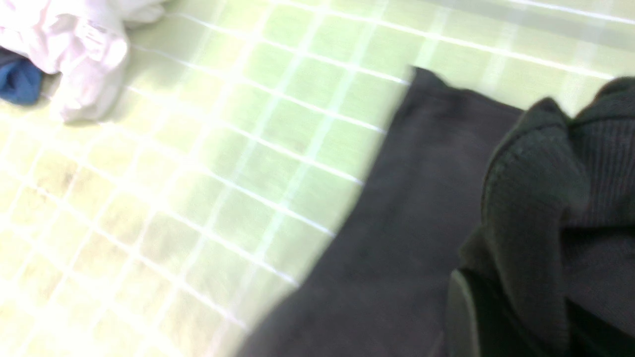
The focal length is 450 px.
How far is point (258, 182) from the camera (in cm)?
34.0
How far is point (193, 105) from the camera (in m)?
0.386
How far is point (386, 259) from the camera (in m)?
0.273
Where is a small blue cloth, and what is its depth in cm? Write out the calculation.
Location: (20, 82)
Edges: (21, 56), (21, 105)
Apparent span = 105 - 56 = 49 px
Actual span: about 4.8 cm
Distance = focal length * actual span / apparent span = 450 * 4.8 / 49 = 44.1 cm
